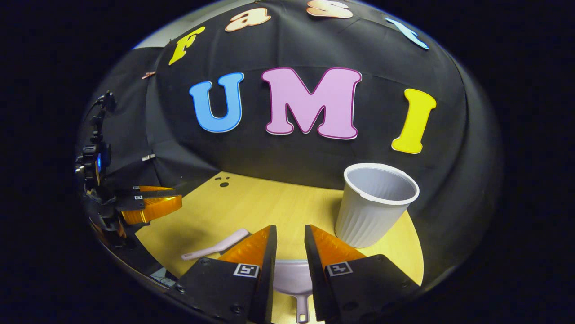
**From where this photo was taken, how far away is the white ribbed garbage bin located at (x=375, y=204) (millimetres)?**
Approximately 286 mm.

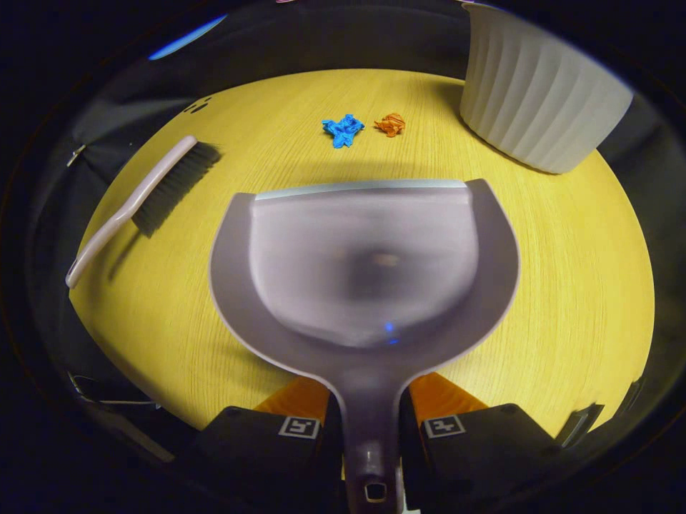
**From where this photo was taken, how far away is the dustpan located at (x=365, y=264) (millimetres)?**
Approximately 161 mm.

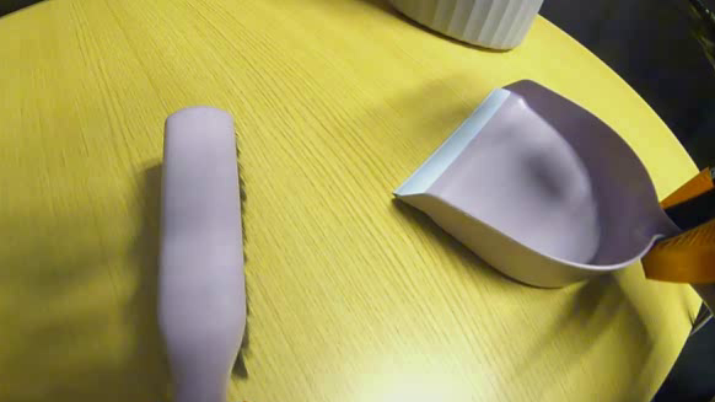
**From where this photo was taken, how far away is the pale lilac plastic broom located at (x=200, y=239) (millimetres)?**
Approximately 119 mm.

